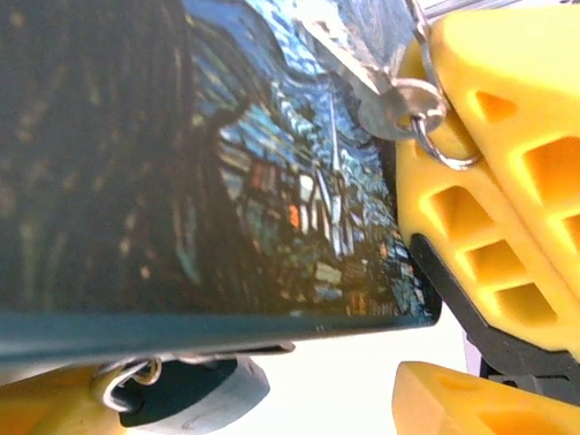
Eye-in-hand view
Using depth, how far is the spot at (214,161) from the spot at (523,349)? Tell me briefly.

7.9 centimetres

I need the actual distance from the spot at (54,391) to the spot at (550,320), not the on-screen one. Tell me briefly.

My estimate is 9.0 centimetres.

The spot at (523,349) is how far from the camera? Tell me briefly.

9.4 centimetres.

